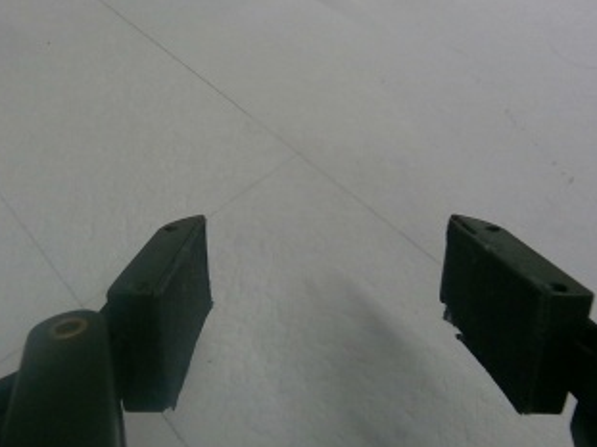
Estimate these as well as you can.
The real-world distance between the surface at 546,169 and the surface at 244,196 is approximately 12.2 centimeters.
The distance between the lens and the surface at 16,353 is 11.5 centimeters.
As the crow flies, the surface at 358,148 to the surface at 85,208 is 10.5 centimeters.
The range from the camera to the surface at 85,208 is 14.3 centimeters.
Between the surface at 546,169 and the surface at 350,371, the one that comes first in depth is the surface at 350,371.
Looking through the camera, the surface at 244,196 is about 15.1 centimeters away.
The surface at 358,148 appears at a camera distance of 16.8 centimeters.
